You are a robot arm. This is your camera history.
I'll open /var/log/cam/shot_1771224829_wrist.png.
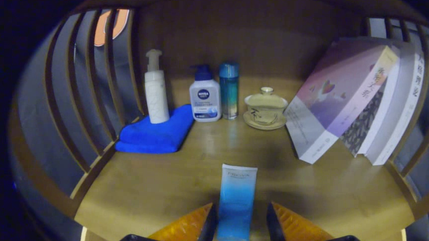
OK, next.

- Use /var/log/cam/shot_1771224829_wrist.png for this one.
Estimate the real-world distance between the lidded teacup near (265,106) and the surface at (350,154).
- Roughly 18.8 cm in a straight line.
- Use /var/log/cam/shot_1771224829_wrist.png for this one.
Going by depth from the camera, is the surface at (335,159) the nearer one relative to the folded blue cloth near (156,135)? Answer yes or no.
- Yes.
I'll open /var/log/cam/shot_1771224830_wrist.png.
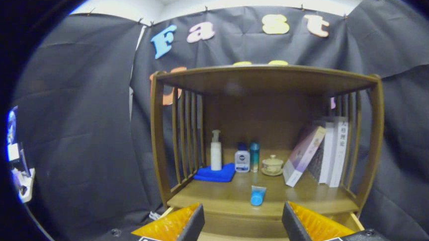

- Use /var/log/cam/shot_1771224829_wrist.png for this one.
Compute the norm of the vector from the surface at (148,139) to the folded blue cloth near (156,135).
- approx 1.6 cm
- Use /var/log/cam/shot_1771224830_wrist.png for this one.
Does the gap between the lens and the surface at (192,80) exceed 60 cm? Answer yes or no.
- No.
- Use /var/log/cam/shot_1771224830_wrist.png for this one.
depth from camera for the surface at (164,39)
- Its depth is about 118.0 cm.
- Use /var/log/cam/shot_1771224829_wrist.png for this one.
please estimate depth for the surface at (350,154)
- Somewhere near 19.8 cm.
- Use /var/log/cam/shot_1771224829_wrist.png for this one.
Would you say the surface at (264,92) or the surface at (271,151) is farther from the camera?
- Looks like the surface at (264,92).
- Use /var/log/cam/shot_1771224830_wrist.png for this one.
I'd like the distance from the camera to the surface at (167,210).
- About 36.6 cm.
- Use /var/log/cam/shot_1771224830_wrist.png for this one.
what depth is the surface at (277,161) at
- Around 55.2 cm.
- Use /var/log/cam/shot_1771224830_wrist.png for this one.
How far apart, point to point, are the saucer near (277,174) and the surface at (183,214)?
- I'd say 51.8 cm.
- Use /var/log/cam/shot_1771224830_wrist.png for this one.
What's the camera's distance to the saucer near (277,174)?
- About 53.3 cm.
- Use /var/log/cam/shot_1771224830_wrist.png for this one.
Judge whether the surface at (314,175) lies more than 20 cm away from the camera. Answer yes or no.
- Yes.
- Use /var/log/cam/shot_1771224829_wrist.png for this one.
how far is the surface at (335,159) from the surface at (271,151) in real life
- Roughly 11.2 cm in a straight line.
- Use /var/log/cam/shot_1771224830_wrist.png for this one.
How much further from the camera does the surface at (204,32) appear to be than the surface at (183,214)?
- 99.0 cm more distance.
